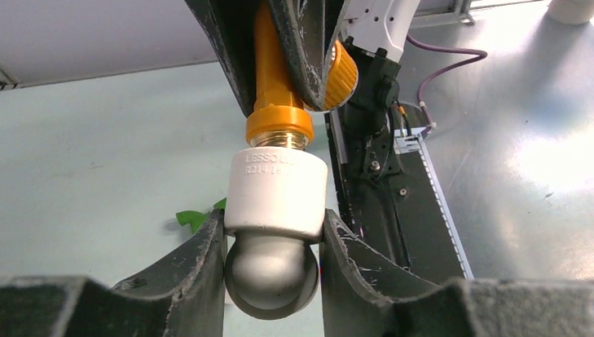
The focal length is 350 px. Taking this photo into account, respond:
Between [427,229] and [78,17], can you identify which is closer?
[427,229]

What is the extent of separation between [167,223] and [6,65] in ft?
2.069

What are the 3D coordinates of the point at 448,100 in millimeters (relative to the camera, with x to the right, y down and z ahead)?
(251, -112, 591)

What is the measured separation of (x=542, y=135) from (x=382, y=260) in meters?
0.562

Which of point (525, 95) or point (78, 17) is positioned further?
point (78, 17)

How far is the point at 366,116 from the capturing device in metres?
0.502

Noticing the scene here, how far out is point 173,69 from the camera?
2.357 feet

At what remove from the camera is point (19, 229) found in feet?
1.683

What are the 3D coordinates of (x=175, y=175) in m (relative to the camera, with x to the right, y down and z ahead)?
(-0.194, 0.010, 0.550)

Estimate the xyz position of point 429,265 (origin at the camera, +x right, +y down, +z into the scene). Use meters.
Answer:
(0.158, 0.117, 0.425)

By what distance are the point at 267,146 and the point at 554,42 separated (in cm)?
75.6

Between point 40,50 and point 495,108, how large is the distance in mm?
916

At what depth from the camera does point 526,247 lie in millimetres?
432

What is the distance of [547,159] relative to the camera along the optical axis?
50.6 centimetres

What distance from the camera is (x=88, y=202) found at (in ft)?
1.744

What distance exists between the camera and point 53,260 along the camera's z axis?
47.7 centimetres

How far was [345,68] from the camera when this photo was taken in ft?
0.604

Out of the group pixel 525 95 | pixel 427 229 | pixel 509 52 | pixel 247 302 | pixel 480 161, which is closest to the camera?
pixel 247 302

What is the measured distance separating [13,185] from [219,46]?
2.048ft

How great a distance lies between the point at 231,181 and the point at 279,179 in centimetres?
2.0

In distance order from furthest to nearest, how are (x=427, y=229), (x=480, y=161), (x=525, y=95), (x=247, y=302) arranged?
1. (x=525, y=95)
2. (x=480, y=161)
3. (x=427, y=229)
4. (x=247, y=302)

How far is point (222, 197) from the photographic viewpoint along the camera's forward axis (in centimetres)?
51.6

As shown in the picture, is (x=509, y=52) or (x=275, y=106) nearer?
(x=275, y=106)
